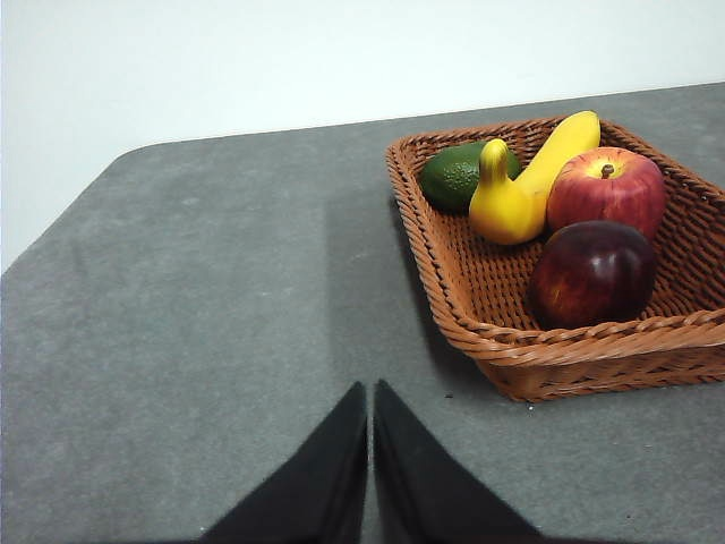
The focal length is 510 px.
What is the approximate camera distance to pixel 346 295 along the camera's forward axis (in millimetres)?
363

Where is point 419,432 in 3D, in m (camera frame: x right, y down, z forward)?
(0.009, 0.029, 0.095)

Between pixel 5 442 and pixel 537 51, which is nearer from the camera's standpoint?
pixel 5 442

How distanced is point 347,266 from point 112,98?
1.506 ft

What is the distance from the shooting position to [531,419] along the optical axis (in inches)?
10.19

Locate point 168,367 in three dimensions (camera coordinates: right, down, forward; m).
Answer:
(-0.124, 0.058, 0.316)

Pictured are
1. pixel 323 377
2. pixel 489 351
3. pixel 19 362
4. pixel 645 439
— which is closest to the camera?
pixel 489 351

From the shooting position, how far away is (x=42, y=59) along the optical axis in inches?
24.54

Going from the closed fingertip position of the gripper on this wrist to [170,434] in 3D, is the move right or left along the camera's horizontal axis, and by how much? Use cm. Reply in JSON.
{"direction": "left", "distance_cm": 10.6}

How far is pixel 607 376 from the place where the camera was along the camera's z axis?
24.9 cm

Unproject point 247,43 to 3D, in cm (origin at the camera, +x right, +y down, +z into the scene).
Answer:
(-15.2, -28.2, 63.7)

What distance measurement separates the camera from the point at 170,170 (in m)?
0.61

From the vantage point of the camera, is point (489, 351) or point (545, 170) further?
point (545, 170)

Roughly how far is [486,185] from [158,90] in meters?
0.51

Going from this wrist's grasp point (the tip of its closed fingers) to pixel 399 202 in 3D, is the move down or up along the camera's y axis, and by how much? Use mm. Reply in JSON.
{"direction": "up", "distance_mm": 77}

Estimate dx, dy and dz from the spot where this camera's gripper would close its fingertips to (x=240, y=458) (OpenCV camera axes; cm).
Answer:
(-6.5, 6.2, 13.1)

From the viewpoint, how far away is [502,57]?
2.218ft

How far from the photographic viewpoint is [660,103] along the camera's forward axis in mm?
659

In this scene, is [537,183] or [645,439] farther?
[537,183]

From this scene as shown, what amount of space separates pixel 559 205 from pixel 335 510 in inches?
11.67

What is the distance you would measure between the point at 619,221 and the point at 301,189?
313 mm

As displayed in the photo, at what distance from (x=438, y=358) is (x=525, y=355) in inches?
3.54

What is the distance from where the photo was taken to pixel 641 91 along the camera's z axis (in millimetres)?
708

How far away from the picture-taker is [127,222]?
49.4 centimetres

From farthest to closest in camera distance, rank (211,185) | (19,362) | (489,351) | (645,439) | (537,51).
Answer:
(537,51) > (211,185) > (19,362) > (645,439) > (489,351)

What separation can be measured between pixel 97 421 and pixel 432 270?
0.20 meters

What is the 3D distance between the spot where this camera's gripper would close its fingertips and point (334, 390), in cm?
16.9
